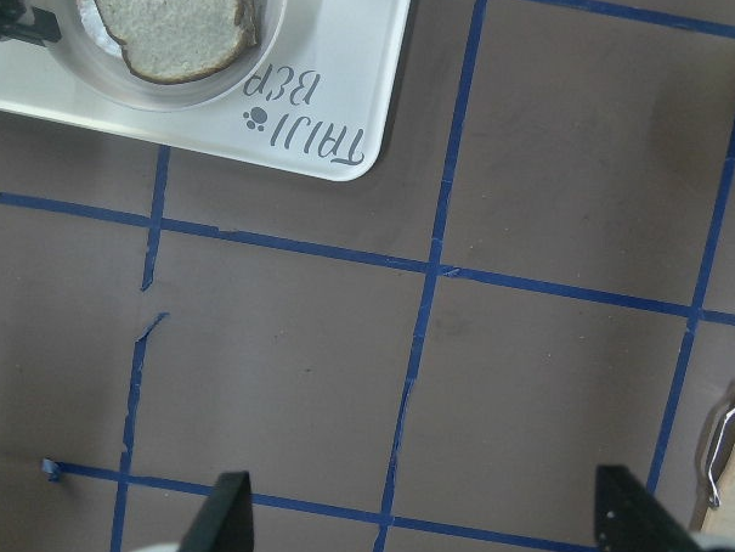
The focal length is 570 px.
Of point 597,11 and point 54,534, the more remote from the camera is point 54,534.
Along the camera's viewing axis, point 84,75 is 455 mm out.
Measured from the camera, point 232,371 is 502 mm away.
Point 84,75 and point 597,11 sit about 419 mm from each other.
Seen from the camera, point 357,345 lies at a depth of 500 mm.
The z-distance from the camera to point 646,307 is 491 mm.
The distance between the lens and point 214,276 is 491 mm.
